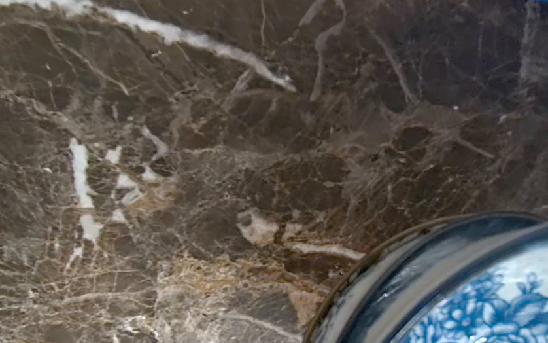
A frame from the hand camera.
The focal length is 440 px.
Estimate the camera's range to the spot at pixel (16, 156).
About 0.189 metres
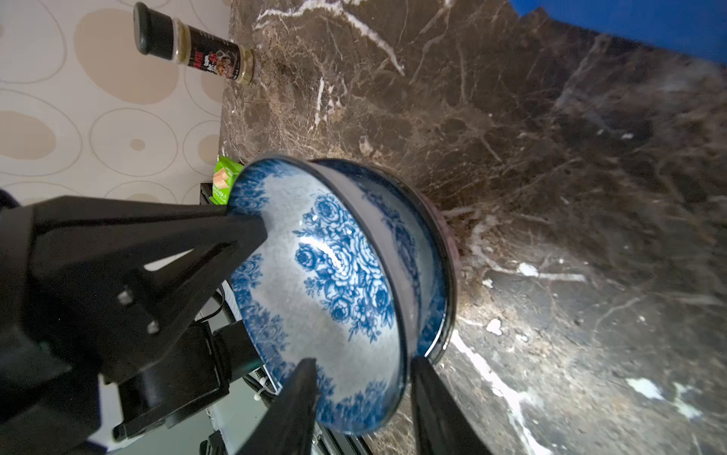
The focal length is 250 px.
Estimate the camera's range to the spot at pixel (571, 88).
About 0.119 metres
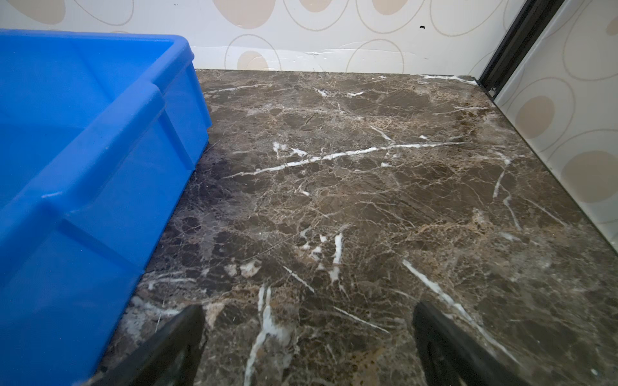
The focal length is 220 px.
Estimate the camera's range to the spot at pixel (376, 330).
About 0.148 metres
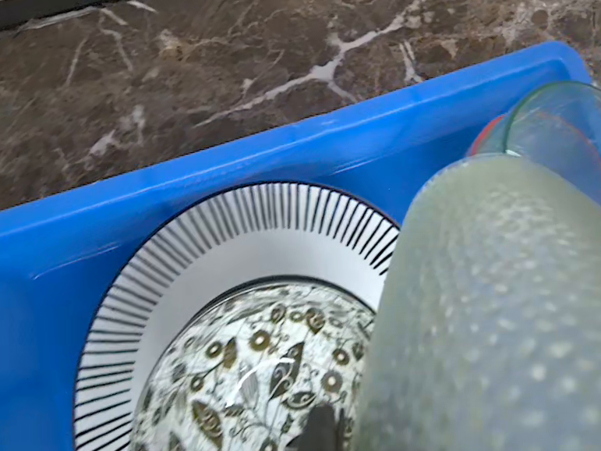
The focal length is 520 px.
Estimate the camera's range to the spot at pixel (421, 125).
About 0.323 metres
